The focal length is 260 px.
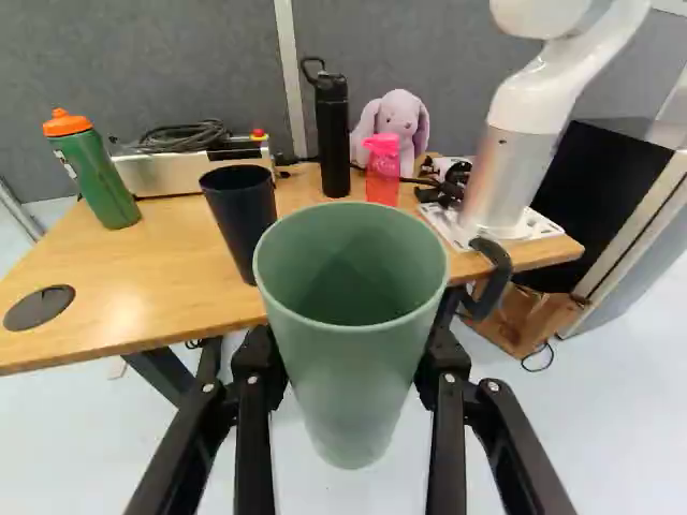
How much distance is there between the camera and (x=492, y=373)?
40.69 inches

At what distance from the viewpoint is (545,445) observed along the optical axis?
2.776 feet

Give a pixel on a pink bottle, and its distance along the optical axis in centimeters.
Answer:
(383, 177), 49.8 centimeters

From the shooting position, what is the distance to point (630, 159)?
2.567 feet

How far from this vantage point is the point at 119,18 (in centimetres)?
54.3

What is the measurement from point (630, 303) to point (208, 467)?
5.577 feet

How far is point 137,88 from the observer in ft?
2.08

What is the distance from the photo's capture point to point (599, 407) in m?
0.93

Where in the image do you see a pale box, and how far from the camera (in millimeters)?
(166,175), 597 millimeters

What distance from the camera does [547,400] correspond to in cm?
95.1

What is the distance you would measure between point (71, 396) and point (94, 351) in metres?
1.04

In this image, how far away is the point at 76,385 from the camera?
970mm

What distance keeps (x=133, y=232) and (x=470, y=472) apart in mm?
1132

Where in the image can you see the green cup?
(354, 376)

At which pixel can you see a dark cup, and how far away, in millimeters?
(238, 215), 320 millimeters

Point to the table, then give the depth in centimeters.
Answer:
(130, 291), 40.2 centimeters

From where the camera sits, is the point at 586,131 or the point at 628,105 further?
the point at 628,105

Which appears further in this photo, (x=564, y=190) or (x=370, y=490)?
(x=564, y=190)

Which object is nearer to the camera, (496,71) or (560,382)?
(496,71)

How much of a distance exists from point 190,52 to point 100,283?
0.60 m

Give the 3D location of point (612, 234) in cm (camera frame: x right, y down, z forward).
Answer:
(90.2, -11.7, 86.7)

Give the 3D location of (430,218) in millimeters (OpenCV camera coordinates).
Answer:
(173, -110, 563)

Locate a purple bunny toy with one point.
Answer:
(399, 120)
